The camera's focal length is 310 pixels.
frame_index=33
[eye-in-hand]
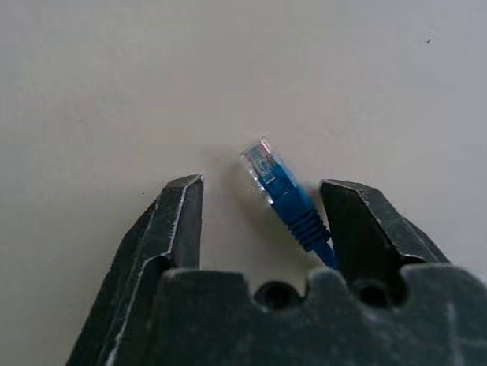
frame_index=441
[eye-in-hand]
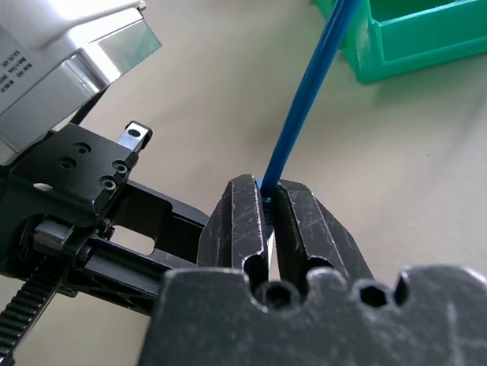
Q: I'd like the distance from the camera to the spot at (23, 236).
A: about 10.2 centimeters
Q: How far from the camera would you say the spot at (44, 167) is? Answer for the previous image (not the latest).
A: about 11.0 centimeters
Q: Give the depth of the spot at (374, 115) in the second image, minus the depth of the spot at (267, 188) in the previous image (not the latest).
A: 7.2 centimeters
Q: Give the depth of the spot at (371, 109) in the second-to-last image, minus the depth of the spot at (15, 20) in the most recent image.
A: 5.6 centimeters
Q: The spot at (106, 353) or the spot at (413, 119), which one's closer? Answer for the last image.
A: the spot at (106, 353)
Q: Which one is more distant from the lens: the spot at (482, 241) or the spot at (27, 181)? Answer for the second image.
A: the spot at (482, 241)
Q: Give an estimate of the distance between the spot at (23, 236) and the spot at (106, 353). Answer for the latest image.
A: about 6.4 centimeters
